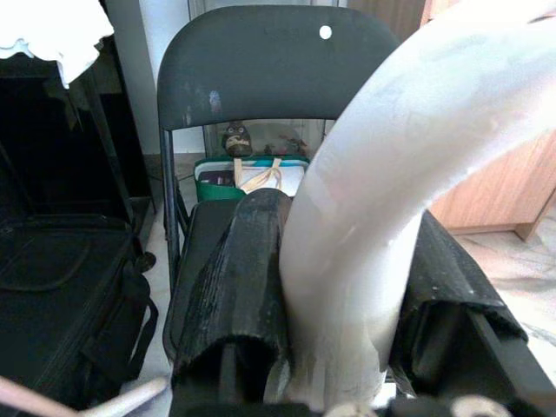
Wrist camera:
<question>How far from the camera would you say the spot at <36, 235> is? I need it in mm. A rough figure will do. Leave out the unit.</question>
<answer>867</answer>
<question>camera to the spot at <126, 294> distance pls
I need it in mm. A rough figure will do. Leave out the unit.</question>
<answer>808</answer>
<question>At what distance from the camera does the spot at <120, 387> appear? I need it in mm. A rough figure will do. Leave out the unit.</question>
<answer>769</answer>
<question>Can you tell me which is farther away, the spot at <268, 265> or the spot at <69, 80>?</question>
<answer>spot at <69, 80></answer>
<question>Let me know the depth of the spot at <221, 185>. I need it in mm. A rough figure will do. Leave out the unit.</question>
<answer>1031</answer>
